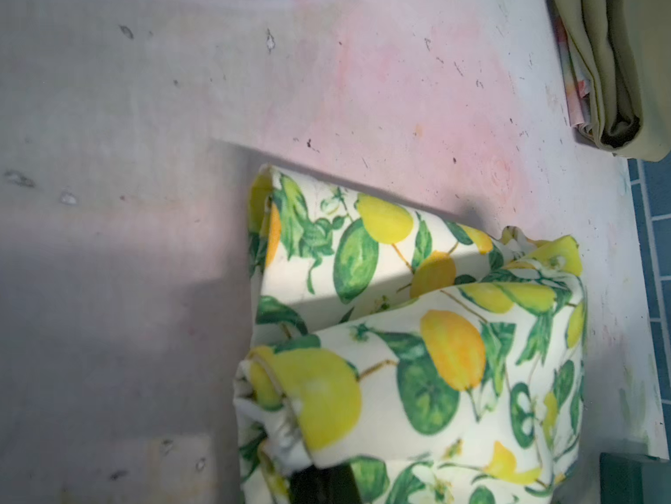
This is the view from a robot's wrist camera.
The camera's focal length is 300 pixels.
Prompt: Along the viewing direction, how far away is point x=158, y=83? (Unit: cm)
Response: approximately 8.8 cm

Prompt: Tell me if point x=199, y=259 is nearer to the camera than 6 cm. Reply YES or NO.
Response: NO

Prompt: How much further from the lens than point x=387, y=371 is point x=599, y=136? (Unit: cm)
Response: approximately 24.1 cm

